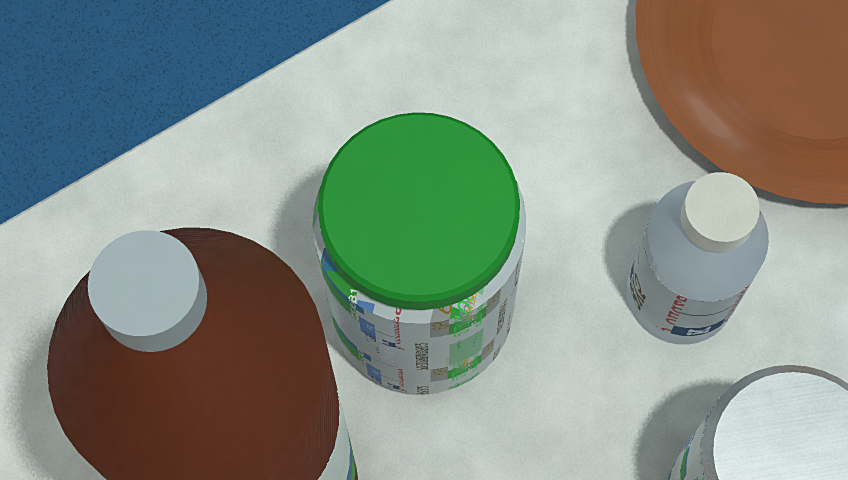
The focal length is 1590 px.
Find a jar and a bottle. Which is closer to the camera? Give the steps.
Jar: pixel (420, 250), depth ≈ 61.1 cm
Bottle: pixel (197, 364), depth ≈ 45.3 cm
Comparison: 45.3 < 61.1
Answer: bottle
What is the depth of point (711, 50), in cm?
78.9
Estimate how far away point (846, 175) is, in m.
0.76
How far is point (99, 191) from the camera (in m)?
0.77
